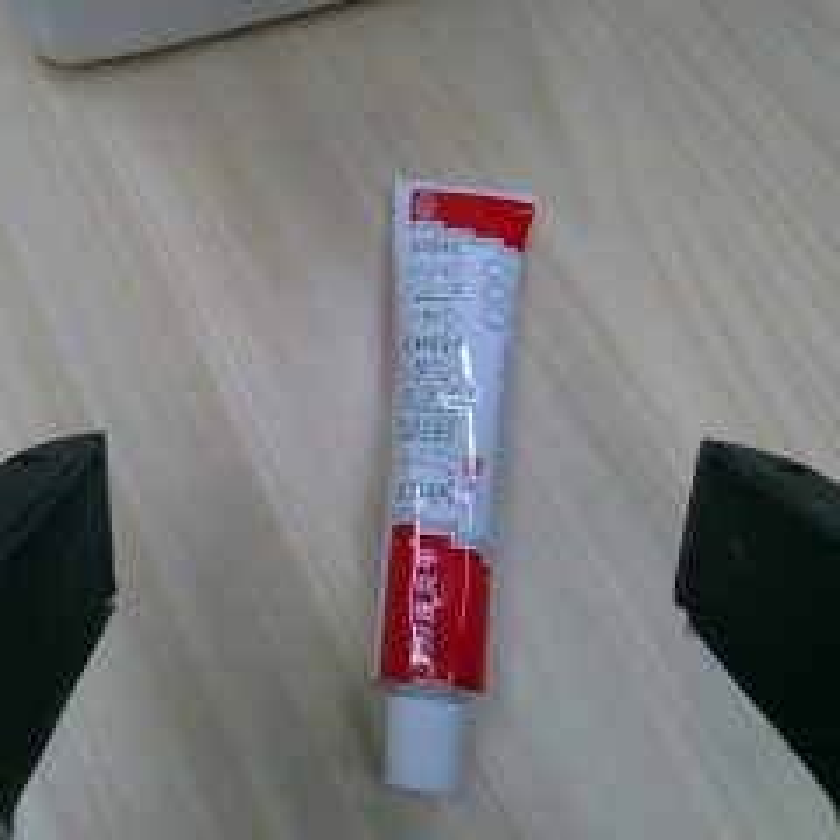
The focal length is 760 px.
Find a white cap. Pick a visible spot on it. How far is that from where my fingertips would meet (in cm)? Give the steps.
Where the fingertips would meet: pixel (381, 464), depth: about 11.2 cm
White cap: pixel (428, 719), depth: about 13.9 cm
Forward = object depth - fingertip depth = 13.9 - 11.2 = 2.7 cm
Right of the fingertips: about 1.1 cm
Down from the fingertips: about 4.8 cm
Total distance = sqrt(forward^2 + right^2 + down^2) = sqrt(2.7^2 + 1.1^2 + 4.8^2) = 5.6 cm
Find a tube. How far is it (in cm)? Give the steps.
Location: (460, 222)
Edges: (411, 787), (466, 188)
Size in pixels = sqrt((466 - 411)^2 + (787 - 188)^2) = 602 px
Real size: about 13.2 cm
Distance from the camera = focal length * real size / size in pixels = 760 * 13.2 / 602 = 16.7 cm
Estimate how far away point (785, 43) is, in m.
0.225
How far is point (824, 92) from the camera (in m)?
0.222
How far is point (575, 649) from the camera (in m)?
0.165
